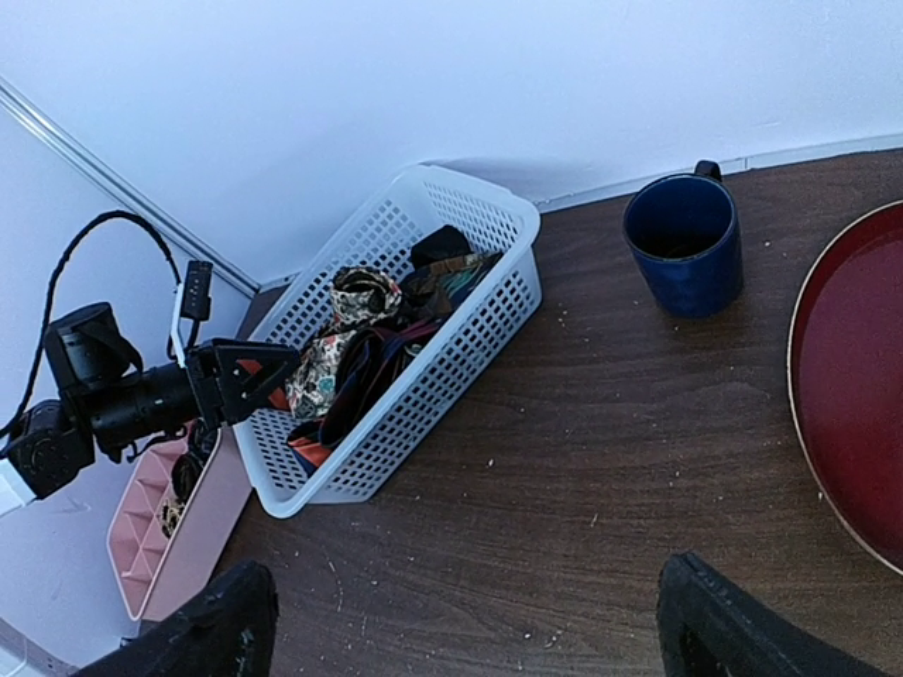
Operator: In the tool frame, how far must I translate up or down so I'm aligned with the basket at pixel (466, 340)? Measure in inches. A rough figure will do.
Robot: 3 inches down
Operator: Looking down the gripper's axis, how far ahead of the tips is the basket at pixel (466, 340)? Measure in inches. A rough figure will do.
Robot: approximately 12 inches
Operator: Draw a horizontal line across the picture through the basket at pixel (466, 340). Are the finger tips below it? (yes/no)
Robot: yes
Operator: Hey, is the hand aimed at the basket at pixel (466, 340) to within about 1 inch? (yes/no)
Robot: no
